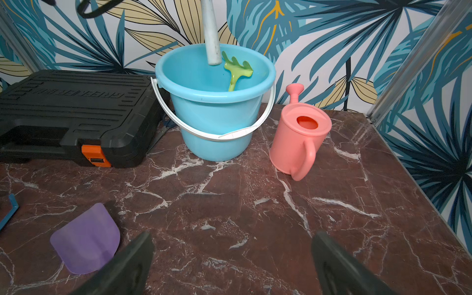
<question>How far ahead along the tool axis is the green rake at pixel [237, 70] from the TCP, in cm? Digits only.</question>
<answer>34.9</answer>
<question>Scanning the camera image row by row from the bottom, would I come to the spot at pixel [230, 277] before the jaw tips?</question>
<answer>yes</answer>
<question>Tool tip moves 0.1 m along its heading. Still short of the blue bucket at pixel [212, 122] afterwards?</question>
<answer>yes</answer>
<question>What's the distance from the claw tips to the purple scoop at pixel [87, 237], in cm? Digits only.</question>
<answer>29.8</answer>
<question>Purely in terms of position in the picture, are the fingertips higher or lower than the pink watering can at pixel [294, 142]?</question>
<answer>lower</answer>
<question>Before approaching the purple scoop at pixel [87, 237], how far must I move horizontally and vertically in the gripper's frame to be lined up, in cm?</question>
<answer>left: 23.1 / down: 15.2</answer>
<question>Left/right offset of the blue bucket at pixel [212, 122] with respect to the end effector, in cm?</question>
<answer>left: 3.6</answer>
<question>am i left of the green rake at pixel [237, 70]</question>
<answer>yes</answer>
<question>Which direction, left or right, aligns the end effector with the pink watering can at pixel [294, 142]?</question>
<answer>right</answer>
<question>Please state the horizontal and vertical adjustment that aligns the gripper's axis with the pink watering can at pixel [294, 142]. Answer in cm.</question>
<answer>right: 11.7 / down: 5.0</answer>
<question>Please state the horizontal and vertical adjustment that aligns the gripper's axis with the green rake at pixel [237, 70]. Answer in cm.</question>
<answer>right: 1.0 / up: 6.2</answer>
